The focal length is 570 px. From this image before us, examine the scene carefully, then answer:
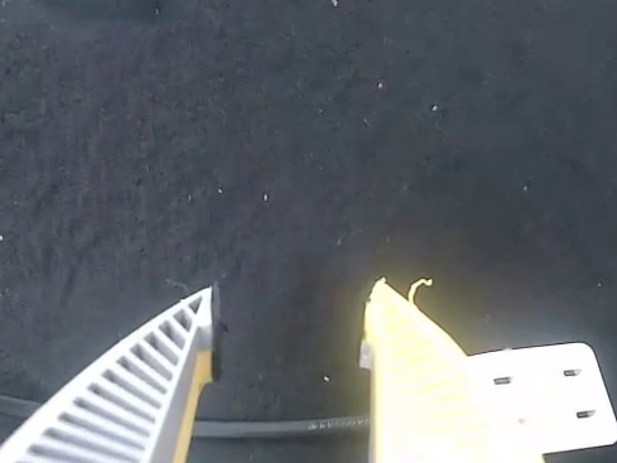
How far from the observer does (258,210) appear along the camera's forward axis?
0.654ft

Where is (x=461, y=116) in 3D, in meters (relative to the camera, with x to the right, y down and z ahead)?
(0.059, -0.045, 0.227)

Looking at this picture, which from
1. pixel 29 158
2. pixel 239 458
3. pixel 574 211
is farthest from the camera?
pixel 574 211

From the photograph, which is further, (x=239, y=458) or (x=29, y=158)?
(x=29, y=158)

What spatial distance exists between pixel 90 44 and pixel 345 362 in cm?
15.1

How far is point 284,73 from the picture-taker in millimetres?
224

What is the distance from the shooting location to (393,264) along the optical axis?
19.9cm

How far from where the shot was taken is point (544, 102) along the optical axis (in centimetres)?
23.6

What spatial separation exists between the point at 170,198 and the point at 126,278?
1.24 inches

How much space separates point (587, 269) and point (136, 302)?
15.5 cm

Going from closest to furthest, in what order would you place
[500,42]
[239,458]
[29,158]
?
[239,458], [29,158], [500,42]

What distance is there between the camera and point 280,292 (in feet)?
0.62

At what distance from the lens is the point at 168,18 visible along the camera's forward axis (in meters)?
0.23

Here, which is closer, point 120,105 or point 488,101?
point 120,105

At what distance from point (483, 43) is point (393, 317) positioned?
0.17 meters

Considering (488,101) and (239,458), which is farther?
(488,101)

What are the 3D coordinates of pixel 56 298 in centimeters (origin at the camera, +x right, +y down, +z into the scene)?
(-7.9, 2.1, 17.6)

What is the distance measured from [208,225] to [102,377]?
0.335 feet

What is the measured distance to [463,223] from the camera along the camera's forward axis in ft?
0.69

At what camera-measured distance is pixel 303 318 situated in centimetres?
18.7

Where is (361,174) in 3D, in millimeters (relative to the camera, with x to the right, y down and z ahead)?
(19, -21, 211)

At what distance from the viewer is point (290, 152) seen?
0.690ft
